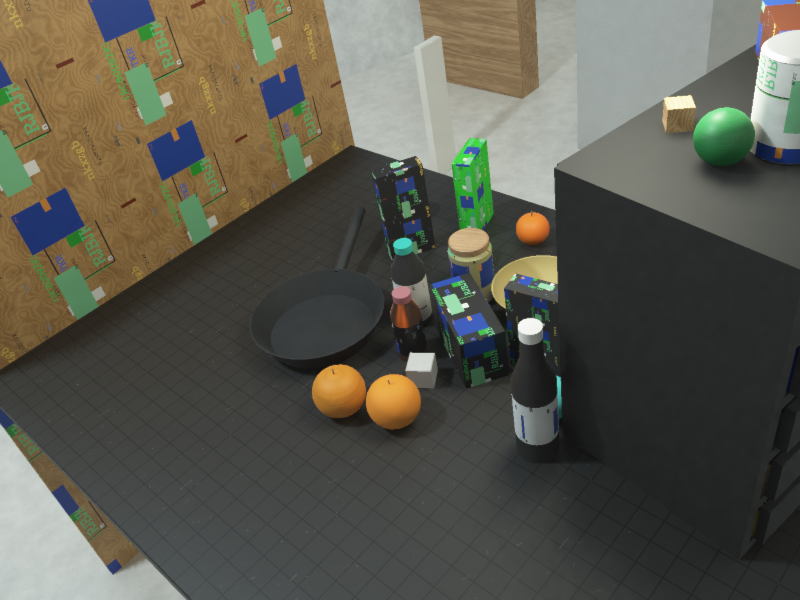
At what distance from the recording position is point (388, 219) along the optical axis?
140.7 centimetres

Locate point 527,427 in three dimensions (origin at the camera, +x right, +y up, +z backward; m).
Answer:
(0.170, -0.170, -1.009)

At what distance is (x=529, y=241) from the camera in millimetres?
1415

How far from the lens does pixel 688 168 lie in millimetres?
770

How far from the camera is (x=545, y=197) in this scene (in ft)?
8.910

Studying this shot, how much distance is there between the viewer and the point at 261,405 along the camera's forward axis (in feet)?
4.018

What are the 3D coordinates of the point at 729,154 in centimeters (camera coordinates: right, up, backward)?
(31.9, 14.1, -73.3)

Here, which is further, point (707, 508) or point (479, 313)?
point (479, 313)

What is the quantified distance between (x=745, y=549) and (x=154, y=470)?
82.7 centimetres

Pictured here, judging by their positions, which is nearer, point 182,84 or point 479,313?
point 479,313

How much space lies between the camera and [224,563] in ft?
3.308

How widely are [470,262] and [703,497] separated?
529mm

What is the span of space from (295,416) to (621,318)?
564 millimetres

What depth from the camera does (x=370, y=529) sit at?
1.013 metres

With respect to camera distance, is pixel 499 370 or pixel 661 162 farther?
pixel 499 370

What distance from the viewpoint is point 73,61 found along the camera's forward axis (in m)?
1.309

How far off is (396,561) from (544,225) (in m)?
0.699
